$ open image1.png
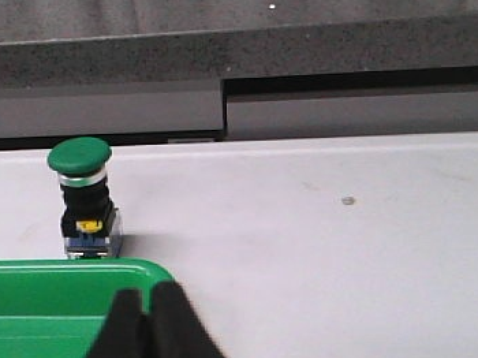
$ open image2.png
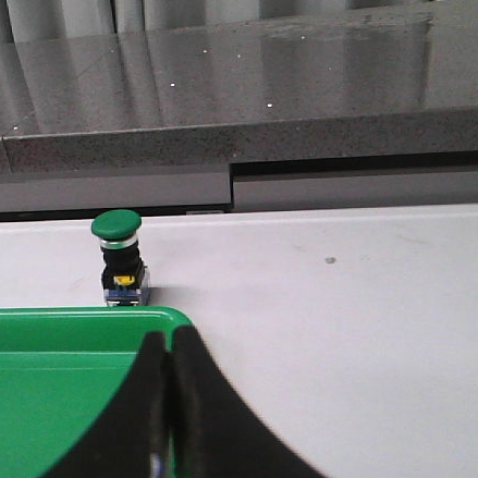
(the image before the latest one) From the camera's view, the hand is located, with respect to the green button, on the right.
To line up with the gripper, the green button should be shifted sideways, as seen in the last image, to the right.
